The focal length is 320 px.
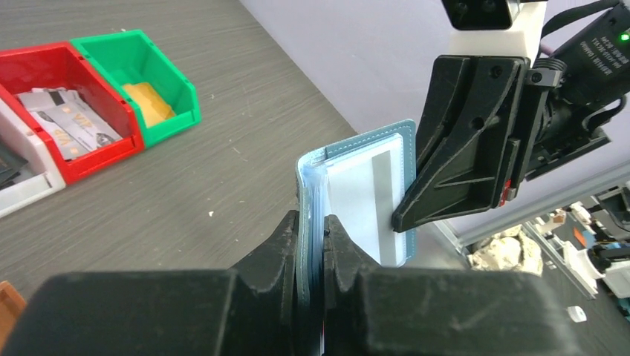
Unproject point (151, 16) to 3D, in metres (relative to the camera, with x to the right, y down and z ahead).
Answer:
(-0.355, -0.356, 0.692)

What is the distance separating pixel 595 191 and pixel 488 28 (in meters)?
0.709

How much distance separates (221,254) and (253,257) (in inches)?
18.02

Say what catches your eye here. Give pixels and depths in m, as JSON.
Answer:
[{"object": "red bin", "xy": [63, 122], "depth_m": 0.460}, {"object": "stacked blue layers", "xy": [316, 174], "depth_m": 0.136}, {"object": "green bin", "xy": [148, 100], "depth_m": 0.567}]

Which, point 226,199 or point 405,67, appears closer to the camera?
point 226,199

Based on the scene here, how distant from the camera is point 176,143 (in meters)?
0.570

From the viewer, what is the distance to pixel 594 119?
0.894 feet

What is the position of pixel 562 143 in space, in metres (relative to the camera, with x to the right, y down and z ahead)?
(0.222, -0.033, 0.285)

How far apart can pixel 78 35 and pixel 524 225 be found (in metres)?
1.421

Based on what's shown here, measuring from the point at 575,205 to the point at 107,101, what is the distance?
4.722ft

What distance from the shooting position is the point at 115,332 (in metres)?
0.030

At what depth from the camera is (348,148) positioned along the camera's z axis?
0.164 metres

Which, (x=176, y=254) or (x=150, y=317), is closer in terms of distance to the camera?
(x=150, y=317)

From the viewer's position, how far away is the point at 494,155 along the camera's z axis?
20.8 centimetres

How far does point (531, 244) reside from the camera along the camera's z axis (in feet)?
3.083

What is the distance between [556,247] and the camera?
1.294 metres

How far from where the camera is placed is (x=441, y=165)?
195mm

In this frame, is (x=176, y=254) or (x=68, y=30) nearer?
(x=176, y=254)
